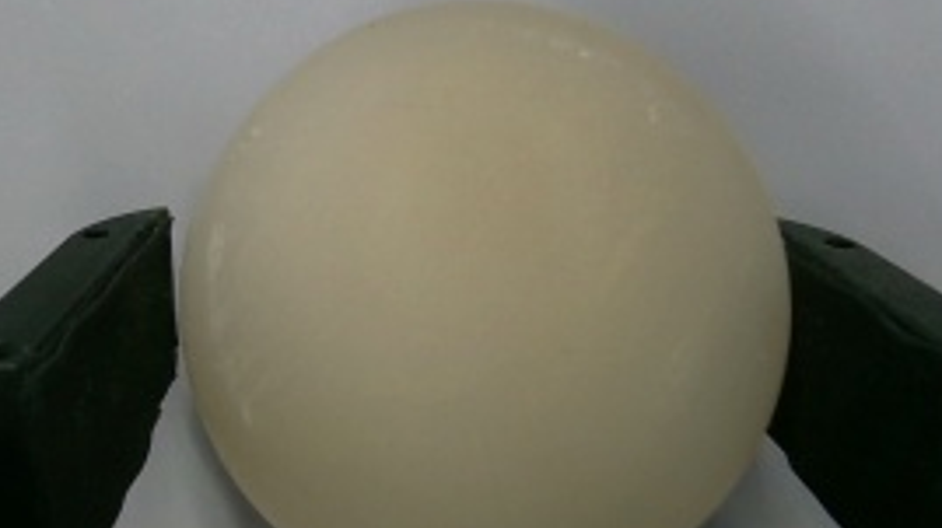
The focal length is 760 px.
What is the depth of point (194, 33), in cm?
11.9
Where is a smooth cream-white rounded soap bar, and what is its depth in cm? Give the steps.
Pixel: (488, 295)
Endpoints: (180, 305), (786, 305)
Size in pixels = 786 - 180 = 606 px
Actual size ~ 6.0 cm
Distance from the camera = focal length * actual size / size in pixels = 760 * 6.0 / 606 = 7.5 cm
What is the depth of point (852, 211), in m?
0.111
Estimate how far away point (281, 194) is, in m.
0.073
